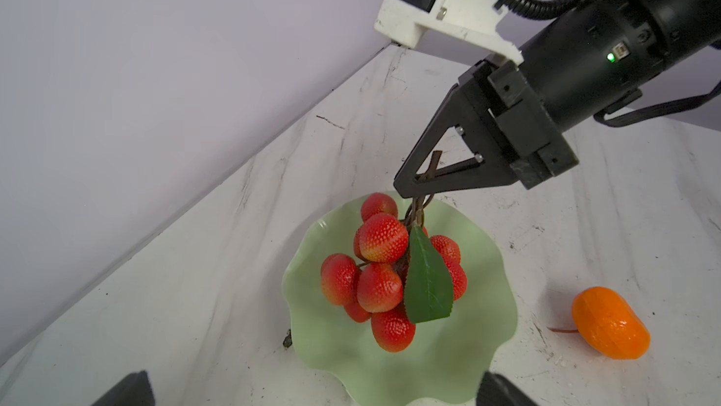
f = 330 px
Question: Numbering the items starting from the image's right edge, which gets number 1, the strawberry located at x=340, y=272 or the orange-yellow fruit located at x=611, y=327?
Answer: the orange-yellow fruit

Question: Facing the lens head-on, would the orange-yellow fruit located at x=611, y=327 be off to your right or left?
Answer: left

